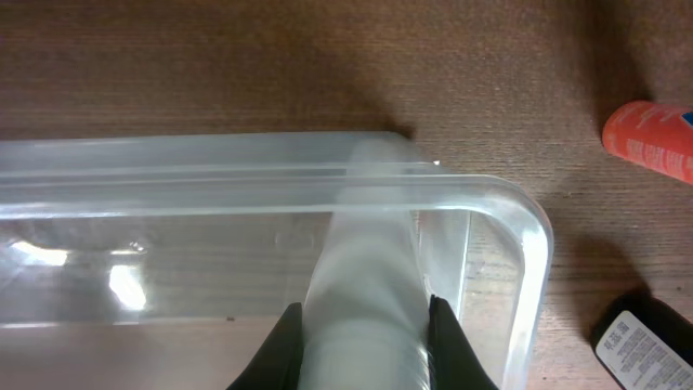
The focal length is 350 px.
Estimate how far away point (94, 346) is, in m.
0.22
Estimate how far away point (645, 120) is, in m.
0.15
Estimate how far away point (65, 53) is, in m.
0.16
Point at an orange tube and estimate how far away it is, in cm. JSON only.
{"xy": [648, 128], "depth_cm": 14.9}
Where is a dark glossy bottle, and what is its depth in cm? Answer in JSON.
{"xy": [641, 339], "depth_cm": 19.0}
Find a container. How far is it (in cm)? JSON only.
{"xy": [165, 228], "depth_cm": 18.9}
